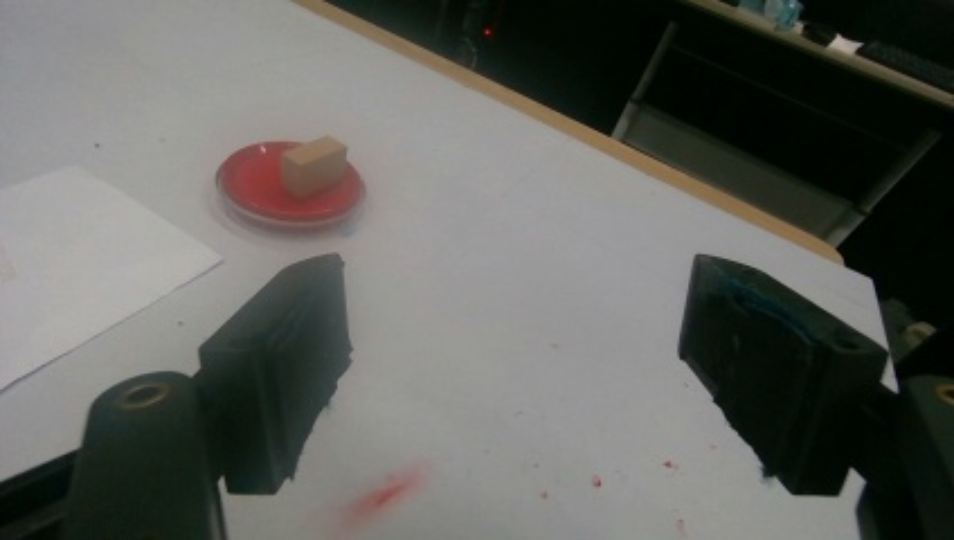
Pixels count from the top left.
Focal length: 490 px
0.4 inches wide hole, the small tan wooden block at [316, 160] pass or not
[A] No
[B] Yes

[A] No

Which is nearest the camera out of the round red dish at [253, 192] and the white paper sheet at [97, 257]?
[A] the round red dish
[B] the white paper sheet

[B] the white paper sheet

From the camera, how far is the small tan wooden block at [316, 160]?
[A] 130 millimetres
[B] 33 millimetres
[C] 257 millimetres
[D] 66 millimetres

[C] 257 millimetres

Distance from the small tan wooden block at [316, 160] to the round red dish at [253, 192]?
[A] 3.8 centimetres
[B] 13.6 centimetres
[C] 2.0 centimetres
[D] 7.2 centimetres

[A] 3.8 centimetres

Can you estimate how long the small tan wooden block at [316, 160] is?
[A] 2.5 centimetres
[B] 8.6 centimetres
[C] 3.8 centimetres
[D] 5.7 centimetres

[C] 3.8 centimetres

